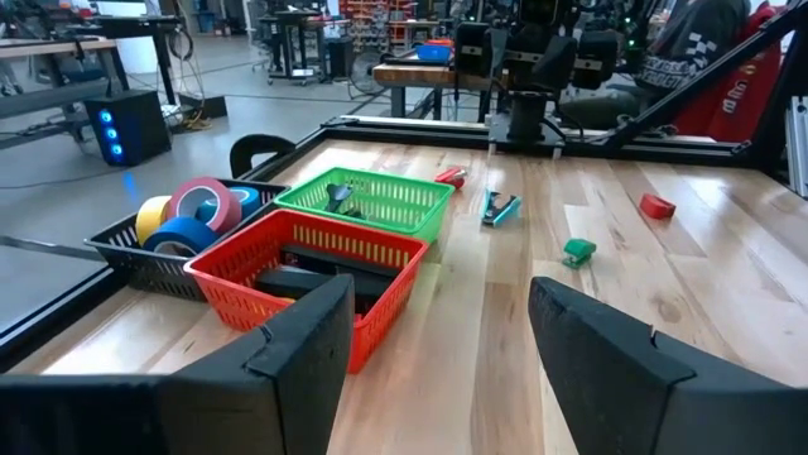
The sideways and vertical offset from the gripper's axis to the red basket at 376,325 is 3.2 cm left and 10.6 cm down.
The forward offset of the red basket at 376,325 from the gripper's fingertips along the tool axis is 15.3 cm.
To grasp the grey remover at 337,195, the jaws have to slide left.
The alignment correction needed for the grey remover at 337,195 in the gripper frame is 9.0 cm left and 6.4 cm down.
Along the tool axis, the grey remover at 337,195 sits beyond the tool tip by 34.9 cm.
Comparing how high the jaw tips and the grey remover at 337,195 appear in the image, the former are lower.
